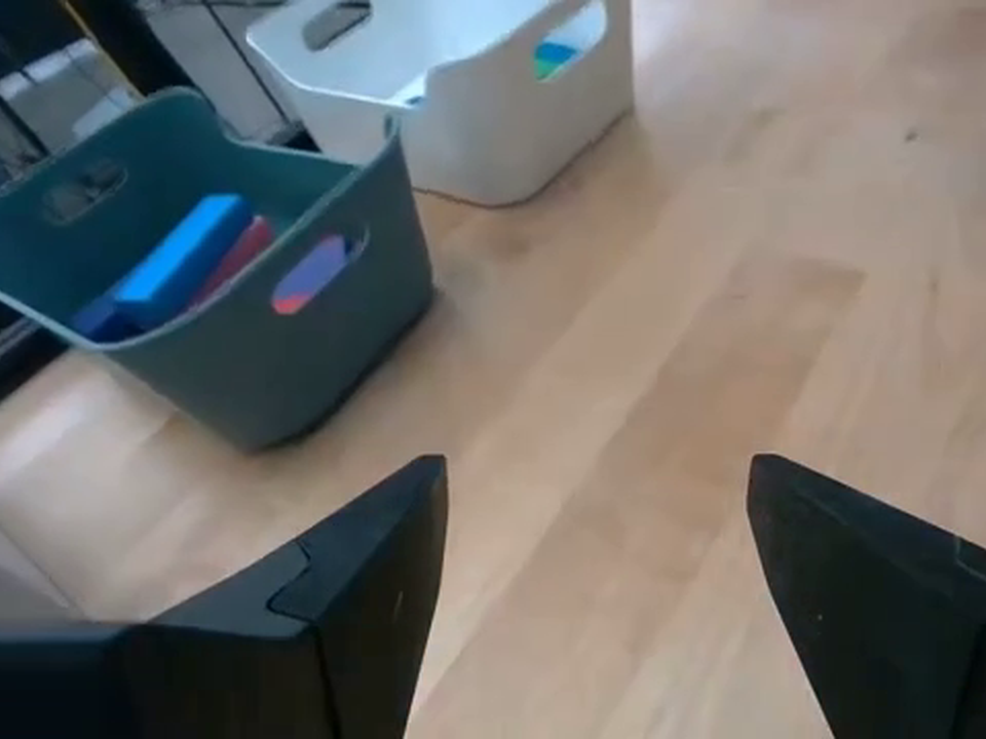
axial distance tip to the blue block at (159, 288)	18.5 centimetres.
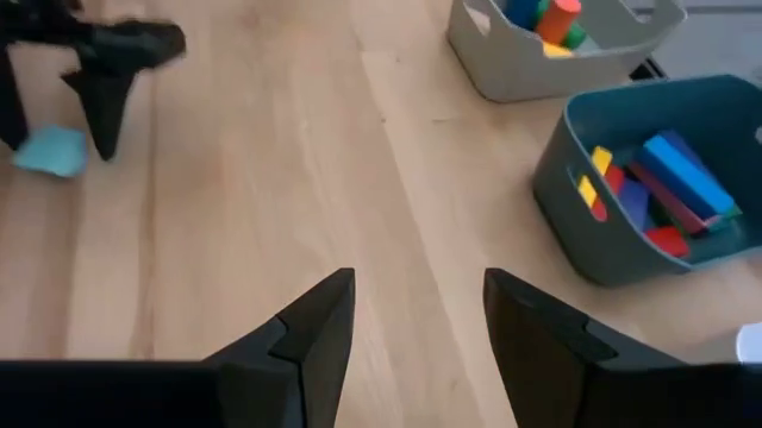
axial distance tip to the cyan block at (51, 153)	16.8 centimetres.
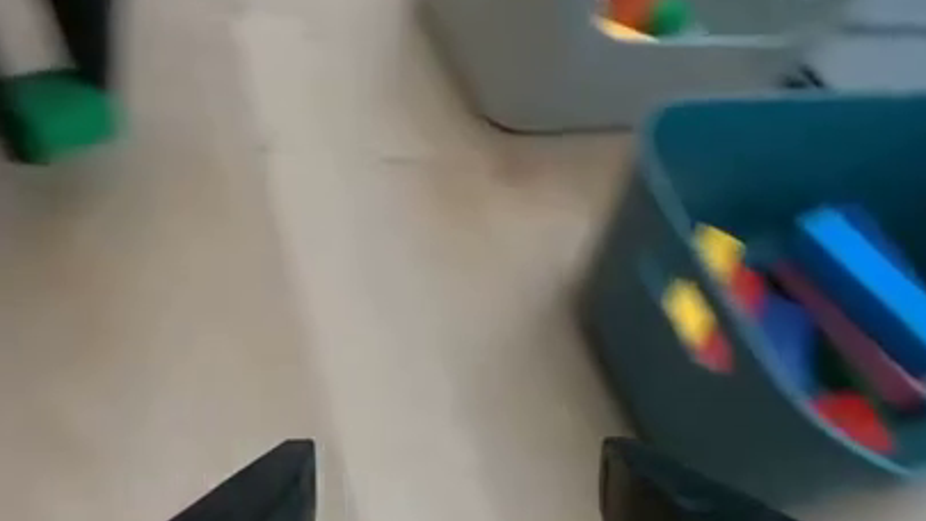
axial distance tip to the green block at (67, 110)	16.6 centimetres.
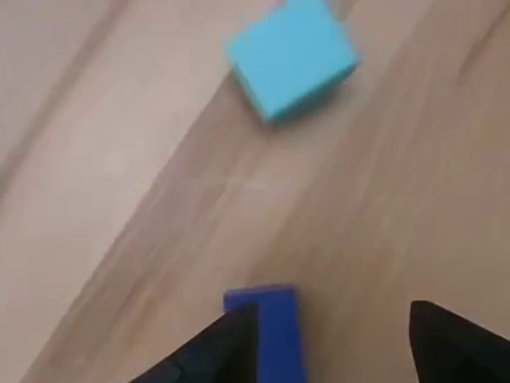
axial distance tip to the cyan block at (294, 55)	5.6 centimetres.
